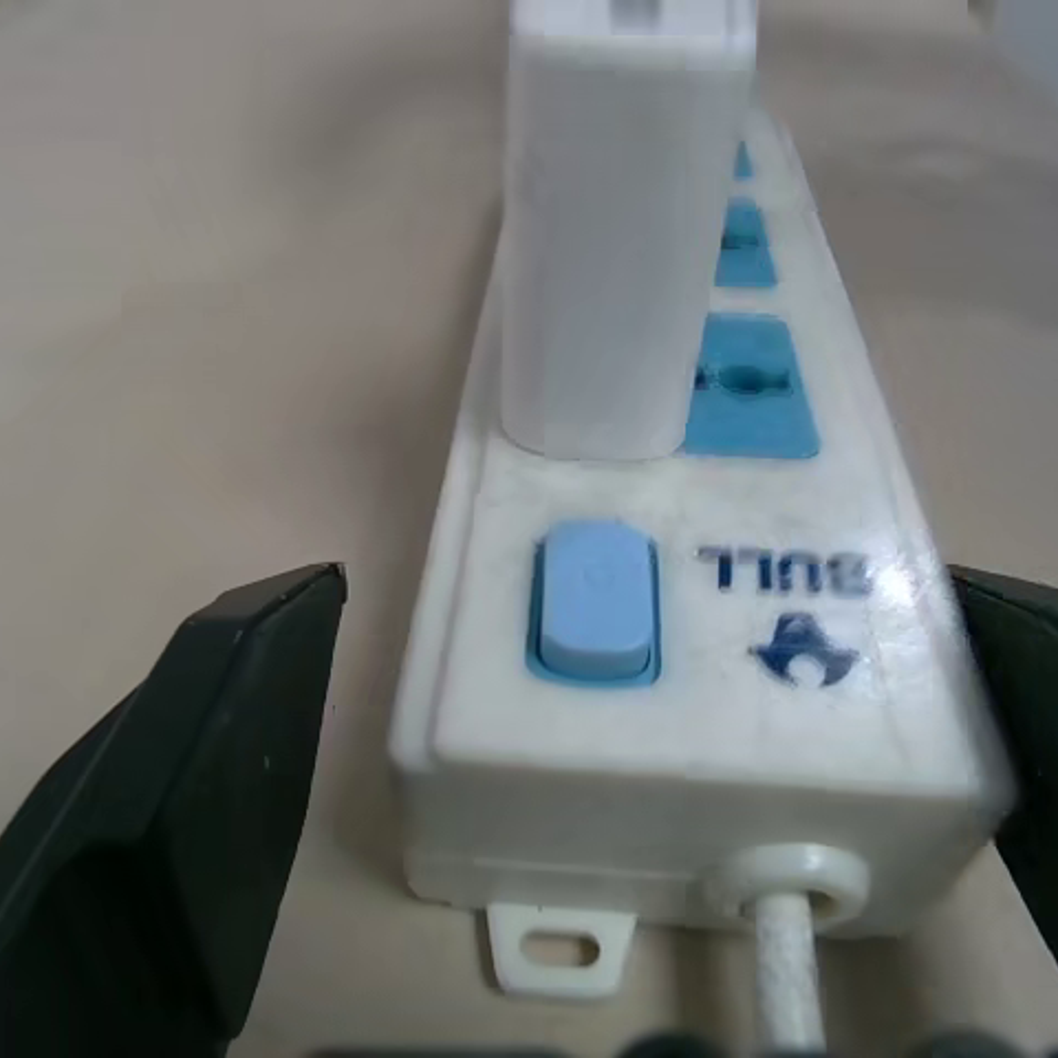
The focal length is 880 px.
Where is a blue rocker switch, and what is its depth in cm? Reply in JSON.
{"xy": [596, 571], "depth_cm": 9.0}
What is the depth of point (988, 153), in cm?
25.7
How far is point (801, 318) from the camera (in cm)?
13.3
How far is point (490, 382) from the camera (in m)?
0.118
